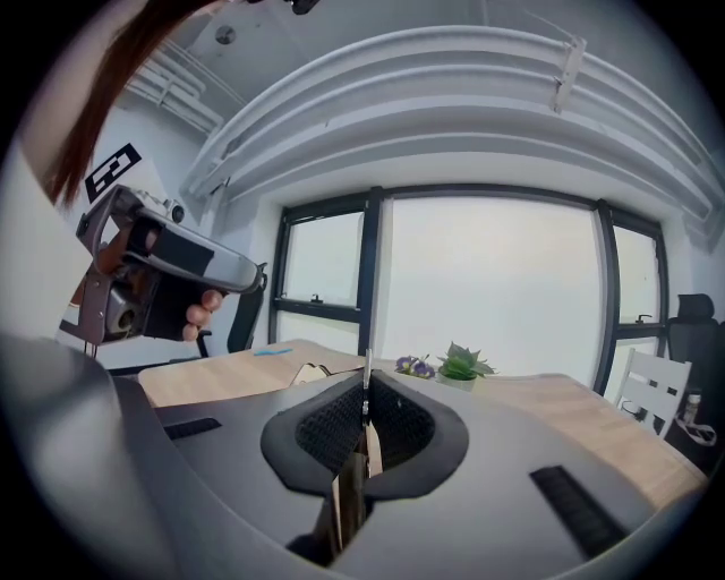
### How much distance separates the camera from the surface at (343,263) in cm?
122.7 cm

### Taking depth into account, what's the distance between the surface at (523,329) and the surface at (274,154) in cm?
207.9 cm

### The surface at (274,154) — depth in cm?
100.6 cm

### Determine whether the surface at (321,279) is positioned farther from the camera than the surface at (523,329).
yes

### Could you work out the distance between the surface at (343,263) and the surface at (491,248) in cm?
98.7 cm

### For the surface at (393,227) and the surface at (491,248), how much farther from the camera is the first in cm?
24.2 cm

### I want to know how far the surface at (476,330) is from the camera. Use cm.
91.5 cm

